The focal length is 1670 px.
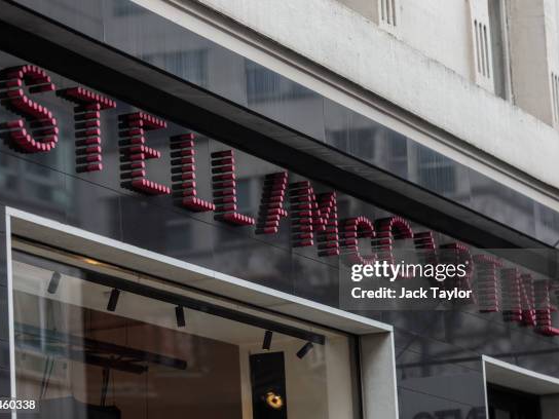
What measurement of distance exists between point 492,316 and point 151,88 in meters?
6.87

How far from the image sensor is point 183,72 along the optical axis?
13.7 m

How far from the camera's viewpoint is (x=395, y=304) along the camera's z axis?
17310 mm

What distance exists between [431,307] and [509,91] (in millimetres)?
4503

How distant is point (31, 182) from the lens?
40.6ft

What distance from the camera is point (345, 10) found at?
650 inches

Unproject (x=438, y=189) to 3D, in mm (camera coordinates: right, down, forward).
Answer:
(1667, -210, 17559)

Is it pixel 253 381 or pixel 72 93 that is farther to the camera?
pixel 253 381

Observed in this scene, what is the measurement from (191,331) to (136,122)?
7.35ft

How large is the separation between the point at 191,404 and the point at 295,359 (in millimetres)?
1704

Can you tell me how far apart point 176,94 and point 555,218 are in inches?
293

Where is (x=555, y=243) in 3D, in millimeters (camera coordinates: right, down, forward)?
(3312, 413, 20072)

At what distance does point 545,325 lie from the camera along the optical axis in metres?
20.3

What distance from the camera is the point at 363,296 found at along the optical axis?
54.7 ft

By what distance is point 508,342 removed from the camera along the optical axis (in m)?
19.5

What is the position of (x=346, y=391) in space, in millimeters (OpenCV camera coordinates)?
(675, 1830, 16780)

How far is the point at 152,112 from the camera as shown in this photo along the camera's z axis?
14072mm

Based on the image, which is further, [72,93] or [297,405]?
[297,405]

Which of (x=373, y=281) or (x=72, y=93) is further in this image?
(x=373, y=281)

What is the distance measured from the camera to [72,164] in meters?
12.8

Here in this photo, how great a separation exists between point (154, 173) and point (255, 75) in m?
1.48
